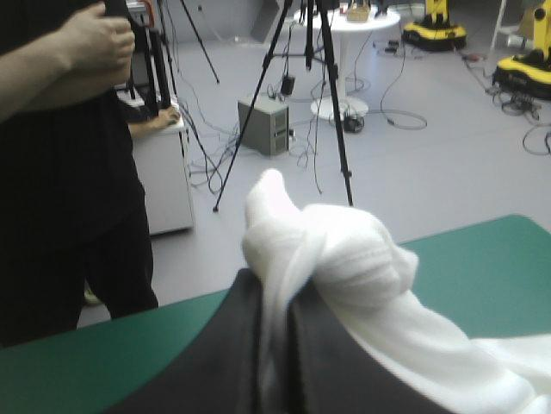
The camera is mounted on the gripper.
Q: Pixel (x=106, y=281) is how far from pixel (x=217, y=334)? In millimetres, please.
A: As the crow flies, pixel (x=217, y=334) to pixel (x=106, y=281) is 1114 mm.
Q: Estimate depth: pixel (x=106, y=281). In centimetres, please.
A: The estimated depth of pixel (x=106, y=281) from the camera is 109.4 cm.
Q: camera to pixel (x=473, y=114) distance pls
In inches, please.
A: In this image, the depth of pixel (x=473, y=114) is roughly 134.4 in.
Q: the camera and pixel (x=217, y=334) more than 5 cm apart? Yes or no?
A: yes
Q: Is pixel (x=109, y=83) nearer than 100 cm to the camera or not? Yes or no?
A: yes
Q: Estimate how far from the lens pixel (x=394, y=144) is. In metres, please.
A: The range from the camera to pixel (x=394, y=144) is 3.037 m.
